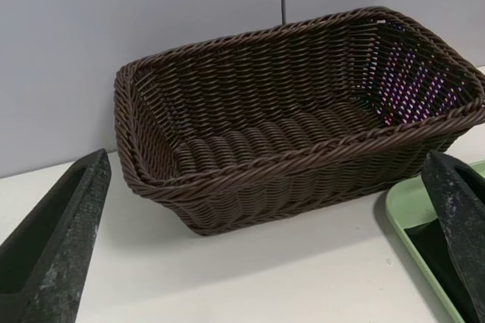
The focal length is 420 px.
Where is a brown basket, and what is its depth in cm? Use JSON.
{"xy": [277, 119], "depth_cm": 47.9}
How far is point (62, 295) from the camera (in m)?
0.086
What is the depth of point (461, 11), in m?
0.466
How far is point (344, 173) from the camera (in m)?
0.342
